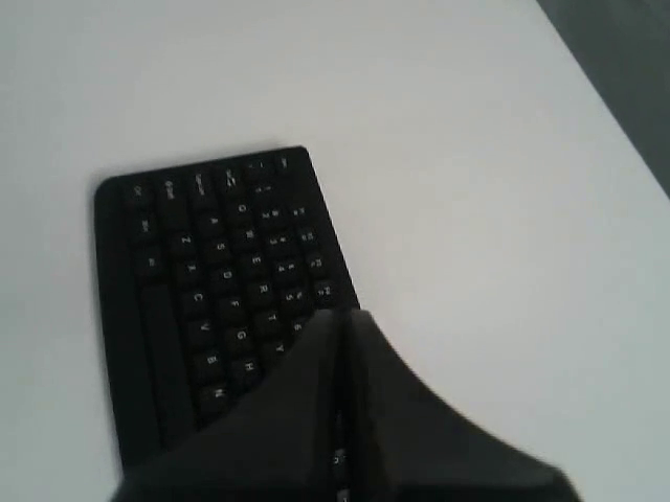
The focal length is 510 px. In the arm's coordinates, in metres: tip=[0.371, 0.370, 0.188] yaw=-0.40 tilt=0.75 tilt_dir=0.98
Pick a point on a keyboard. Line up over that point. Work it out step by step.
Keyboard: at (220, 255)
Going straight down, the gripper lands at: (270, 411)
Gap right in the image ≈ -0.036 m
Gap up in the image ≈ 0.087 m
Image right, in the arm's axes = (cos(yaw), sin(yaw)) = (cos(-0.40), sin(-0.40)) = (0.921, -0.389)
Image up, in the arm's axes = (-sin(yaw), cos(yaw)) = (0.389, 0.921)
Move = gap right × image right + gap up × image up = -0.036 × (0.921, -0.389) + 0.087 × (0.389, 0.921) = (0.001, 0.094) m
Goal = tip + move = (0.371, 0.370) + (0.001, 0.094) = (0.372, 0.464) m
Length of the move = √(0.001² + 0.094²) = 0.094 m
Lined up already (within 0.02 m)? 0.094 ≥ 0.02, so no
